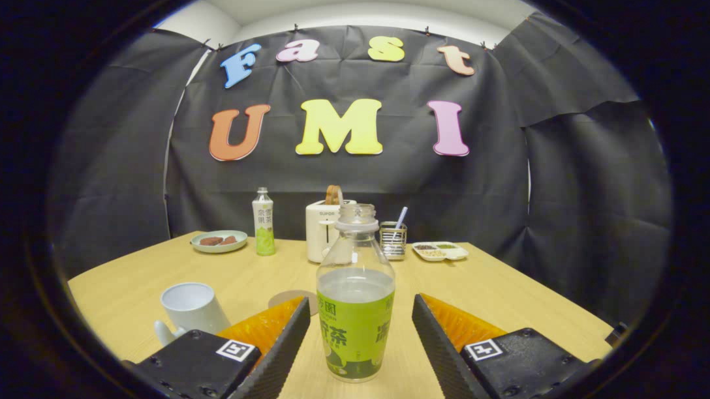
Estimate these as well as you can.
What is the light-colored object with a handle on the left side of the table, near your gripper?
It is a mug.

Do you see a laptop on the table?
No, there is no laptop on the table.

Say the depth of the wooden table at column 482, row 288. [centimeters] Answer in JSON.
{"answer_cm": 31.5}

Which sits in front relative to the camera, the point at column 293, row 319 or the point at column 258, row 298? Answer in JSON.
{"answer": "point at column 293, row 319"}

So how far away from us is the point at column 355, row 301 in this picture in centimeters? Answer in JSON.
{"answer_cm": 12.2}

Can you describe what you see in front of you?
I see a wooden table with bottles, a toaster, a mug and plates of food on it, in front of a black curtain decorated with colorful letters, with my two gripper fingers in the foreground.

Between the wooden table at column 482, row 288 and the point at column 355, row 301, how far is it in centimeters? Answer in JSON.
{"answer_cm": 33.4}

